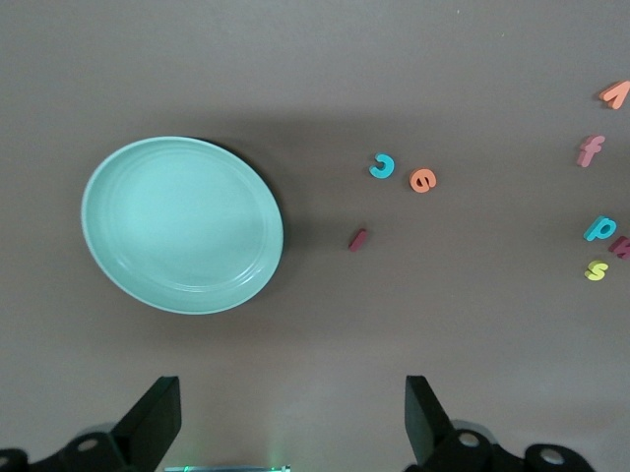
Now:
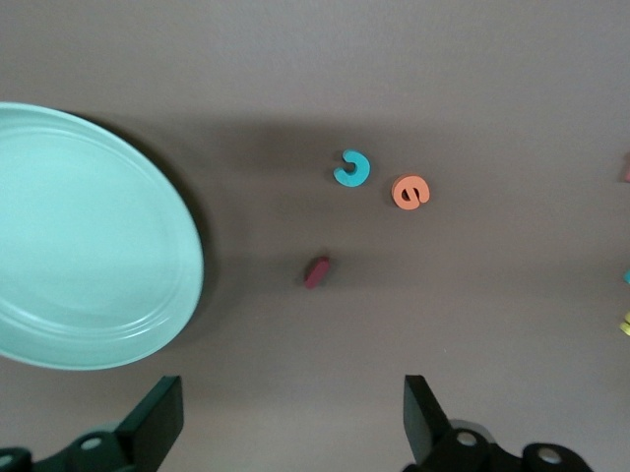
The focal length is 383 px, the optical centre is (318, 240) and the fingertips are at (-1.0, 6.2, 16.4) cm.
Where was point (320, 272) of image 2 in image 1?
[360, 240]
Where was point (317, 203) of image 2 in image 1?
[358, 190]
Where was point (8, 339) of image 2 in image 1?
[148, 294]
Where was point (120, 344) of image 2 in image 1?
[223, 295]
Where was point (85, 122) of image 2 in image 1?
[200, 141]
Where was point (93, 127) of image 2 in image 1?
[205, 144]
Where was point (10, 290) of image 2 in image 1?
[151, 262]
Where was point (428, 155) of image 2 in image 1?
[434, 153]
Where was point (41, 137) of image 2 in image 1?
[173, 155]
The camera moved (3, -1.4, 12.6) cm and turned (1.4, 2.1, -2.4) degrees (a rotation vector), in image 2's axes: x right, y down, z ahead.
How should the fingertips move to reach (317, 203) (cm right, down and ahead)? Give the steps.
Match in image 1: (358, 190)
Lens distortion: small
With the camera's turn undone = (358, 190) rotated by (-1.4, -2.1, 2.4) degrees = (346, 201)
Shift in x = 346 - 317 = 29 px
Pixels from centre = 346 - 318 = 28 px
Depth = (focal length · move right - pixels from centre · move ahead) / shift = (383 · 3 - 28 · 12.6) / 29 = (1149 - 352.8) / 29 = 796.2 / 29 = 27.5 cm
Right of the camera = (x - centre x) · depth / focal length = (317 - 318) · 27.5 / 383 = -0.1 cm
Down from the camera = (y - centre y) · depth / focal length = (203 - 240) · 27.5 / 383 = -2.7 cm
From the fingertips = (right, down, depth) - fingertips = (-0.1, -2.7, 27.5) - (-1.0, 6.2, 16.4) = (0.9, -8.9, 11.1) cm
Between the fingers? no
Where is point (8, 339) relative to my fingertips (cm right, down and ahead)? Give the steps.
Match in image 1: (148, 294)
Lens distortion: small
With the camera's turn undone = (148, 294) rotated by (-1.4, -2.1, 2.4) degrees = (128, 297)
Shift in x = 128 - 8 = 120 px
Pixels from centre = 128 - 318 = -190 px
Depth = (focal length · move right - pixels from centre · move ahead) / shift = (383 · 3 - (-190) · 12.6) / 120 = (1149 - (-2394)) / 120 = 3543 / 120 = 29.5 cm
Right of the camera ≈ -24.1 cm
Down from the camera ≈ 7.8 cm
From the fingertips = (right, down, depth) - fingertips = (-24.1, 7.8, 29.5) - (-1.0, 6.2, 16.4) = (-23.1, 1.6, 13.1) cm
Between the fingers? no
